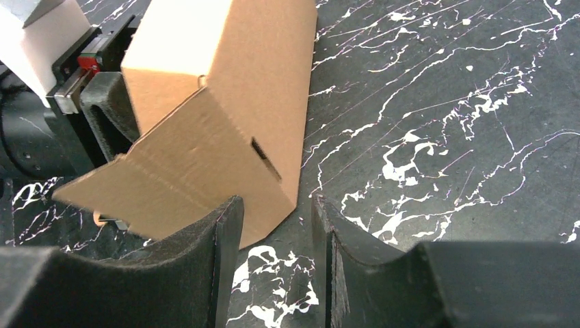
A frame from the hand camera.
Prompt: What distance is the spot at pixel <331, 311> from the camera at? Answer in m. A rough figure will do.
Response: around 0.09 m

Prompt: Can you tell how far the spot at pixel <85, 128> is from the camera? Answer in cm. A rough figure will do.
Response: around 14 cm

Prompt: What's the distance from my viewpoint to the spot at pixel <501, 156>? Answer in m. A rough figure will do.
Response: around 0.19 m

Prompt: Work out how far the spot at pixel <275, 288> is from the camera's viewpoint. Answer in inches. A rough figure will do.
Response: around 8 in

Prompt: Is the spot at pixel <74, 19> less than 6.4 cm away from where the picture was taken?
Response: no

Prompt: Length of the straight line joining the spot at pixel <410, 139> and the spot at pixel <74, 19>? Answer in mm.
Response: around 208 mm

